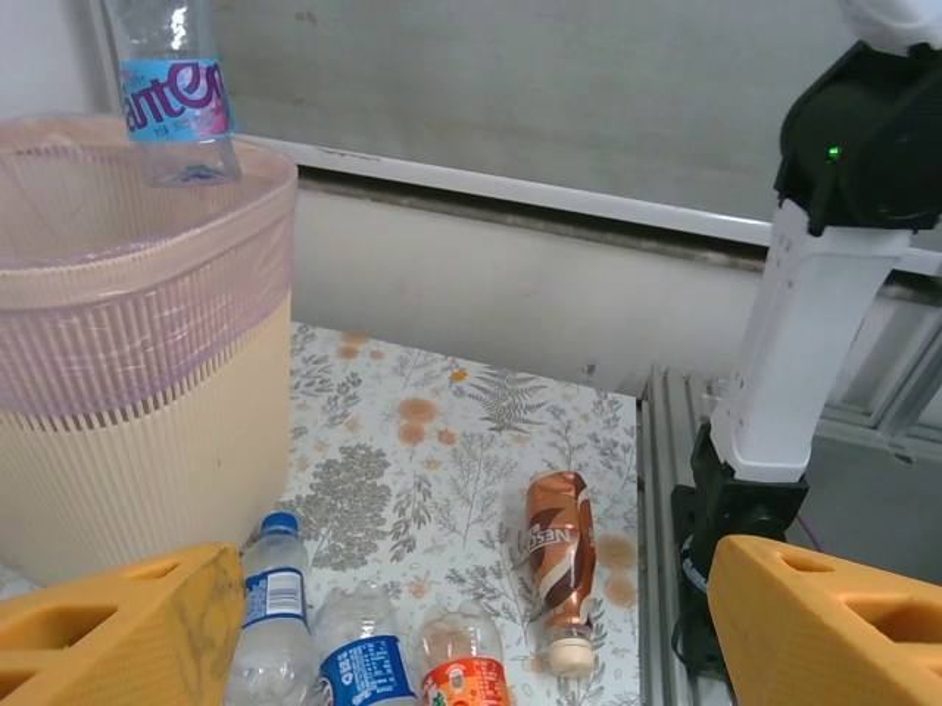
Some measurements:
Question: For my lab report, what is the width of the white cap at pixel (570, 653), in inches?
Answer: I'd say 1.2 inches.

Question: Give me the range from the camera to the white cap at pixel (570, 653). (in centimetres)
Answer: I'd estimate 41.7 centimetres.

